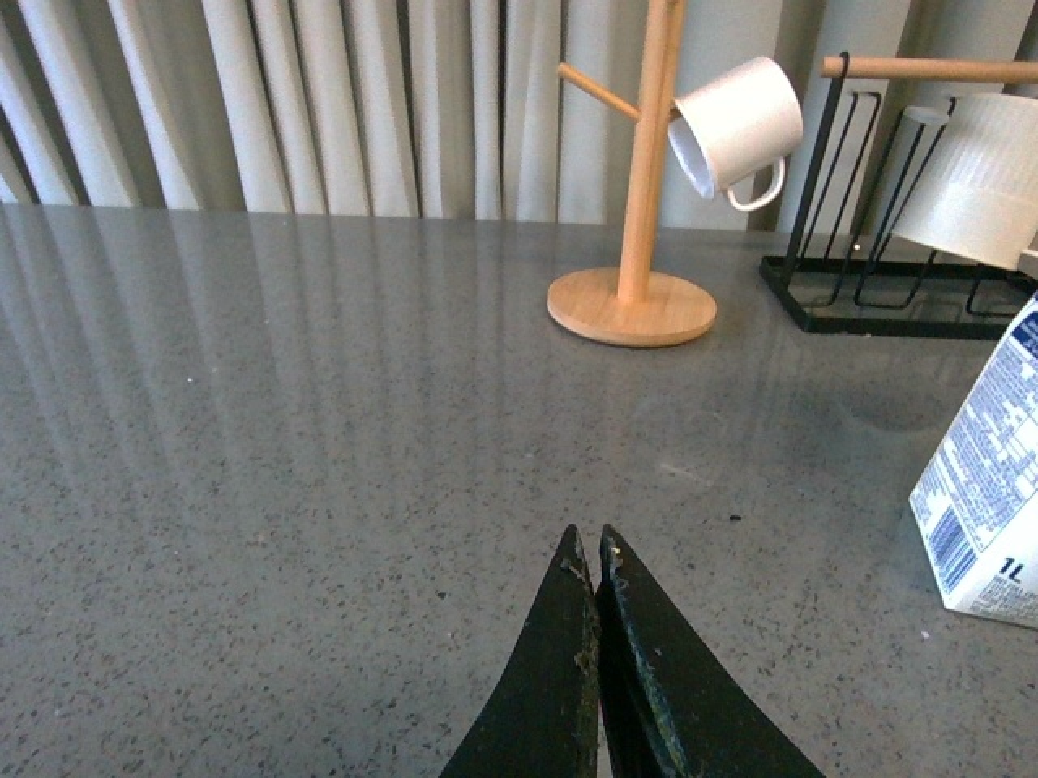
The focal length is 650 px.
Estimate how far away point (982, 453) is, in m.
0.25
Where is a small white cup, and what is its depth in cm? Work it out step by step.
Position in the image: (740, 128)
Edge pixels: (685, 170), (800, 110)
Apparent size = √((800 − 685)² + (170 − 110)²) = 130 px
Physical size ≈ 8.0 cm
Distance = focal length × physical size ÷ apparent size = 650 × 8.0 ÷ 130 = 40.0 cm
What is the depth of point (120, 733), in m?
0.20
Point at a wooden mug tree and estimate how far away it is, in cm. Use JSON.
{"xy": [628, 303], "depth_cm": 48.0}
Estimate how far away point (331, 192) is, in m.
0.68
